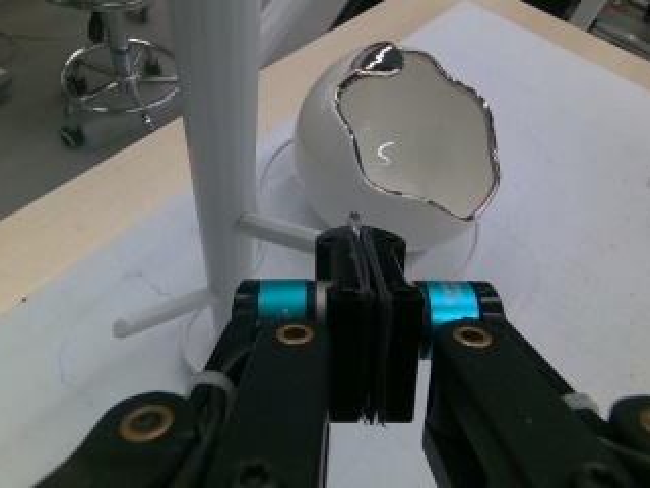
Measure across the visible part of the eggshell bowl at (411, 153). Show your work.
True span ≈ 13.3 cm
Opposite edges: (300, 115), (498, 176)
Span in pixels = √((498 − 300)² + (176 − 115)²) = 207 px
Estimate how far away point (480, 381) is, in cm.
6.1
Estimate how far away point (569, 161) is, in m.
0.412
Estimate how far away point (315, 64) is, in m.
0.470
